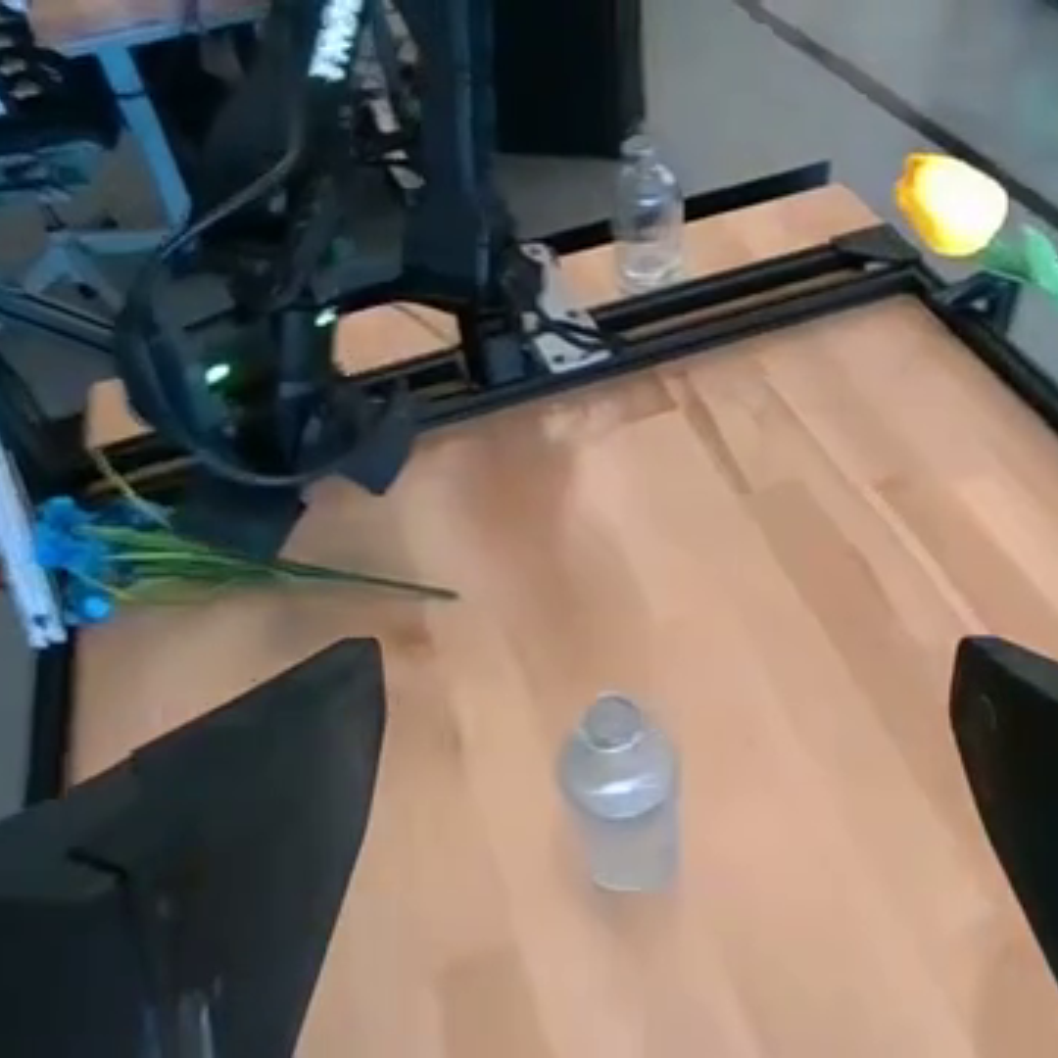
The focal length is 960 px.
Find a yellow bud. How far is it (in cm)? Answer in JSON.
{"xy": [953, 204], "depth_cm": 38.9}
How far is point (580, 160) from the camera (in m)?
2.833
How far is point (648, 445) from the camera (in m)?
0.742
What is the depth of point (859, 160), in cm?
271.4
